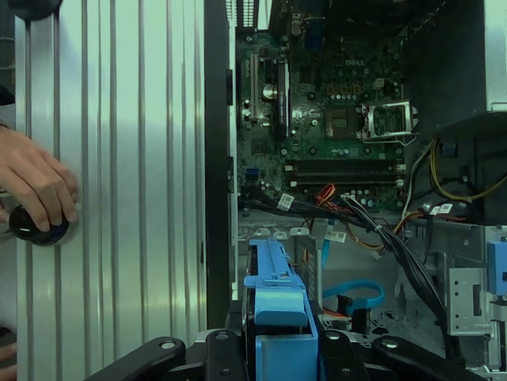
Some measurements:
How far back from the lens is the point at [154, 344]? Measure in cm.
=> 10.6
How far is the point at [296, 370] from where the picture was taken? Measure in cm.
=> 10.4
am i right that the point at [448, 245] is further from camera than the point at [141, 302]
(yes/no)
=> no
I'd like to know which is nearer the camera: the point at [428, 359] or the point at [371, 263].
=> point at [428, 359]
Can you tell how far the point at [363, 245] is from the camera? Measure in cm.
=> 42.1
